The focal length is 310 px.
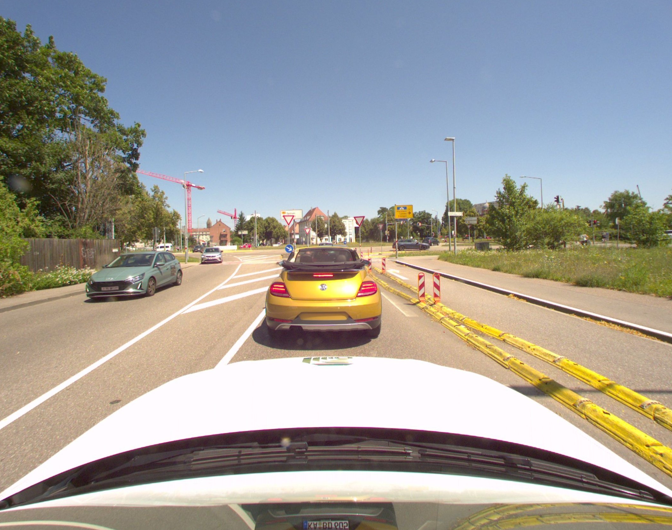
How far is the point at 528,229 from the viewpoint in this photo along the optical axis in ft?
79.3

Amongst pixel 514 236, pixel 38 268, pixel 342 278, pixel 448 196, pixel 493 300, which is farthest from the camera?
pixel 448 196

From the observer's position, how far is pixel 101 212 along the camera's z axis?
52.9ft

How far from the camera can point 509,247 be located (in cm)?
2445

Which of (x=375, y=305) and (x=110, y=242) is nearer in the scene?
(x=375, y=305)

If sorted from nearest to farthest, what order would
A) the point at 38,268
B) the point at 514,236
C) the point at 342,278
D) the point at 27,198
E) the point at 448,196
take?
1. the point at 342,278
2. the point at 38,268
3. the point at 27,198
4. the point at 514,236
5. the point at 448,196

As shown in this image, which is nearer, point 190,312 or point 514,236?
point 190,312

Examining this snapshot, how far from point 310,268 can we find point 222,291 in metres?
6.22

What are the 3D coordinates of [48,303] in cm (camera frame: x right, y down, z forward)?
(-882, 116, 922)

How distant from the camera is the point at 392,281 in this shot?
11795 millimetres

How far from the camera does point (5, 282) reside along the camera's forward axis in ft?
31.8

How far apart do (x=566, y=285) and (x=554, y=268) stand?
1705mm

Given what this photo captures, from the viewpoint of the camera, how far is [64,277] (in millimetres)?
12300

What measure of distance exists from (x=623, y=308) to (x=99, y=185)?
22.5 m

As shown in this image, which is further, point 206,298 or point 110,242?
point 110,242

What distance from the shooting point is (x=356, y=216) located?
2158 cm

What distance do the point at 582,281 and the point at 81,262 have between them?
20.3 meters

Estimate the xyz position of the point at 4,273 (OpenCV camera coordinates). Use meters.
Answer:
(-10.60, 0.25, 9.48)

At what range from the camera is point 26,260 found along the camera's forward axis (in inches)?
459

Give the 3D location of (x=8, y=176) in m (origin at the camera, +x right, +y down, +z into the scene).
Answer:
(-16.69, -4.42, 14.69)

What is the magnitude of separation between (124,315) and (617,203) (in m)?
99.5

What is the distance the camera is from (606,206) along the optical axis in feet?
256

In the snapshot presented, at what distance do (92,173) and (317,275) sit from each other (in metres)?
18.0
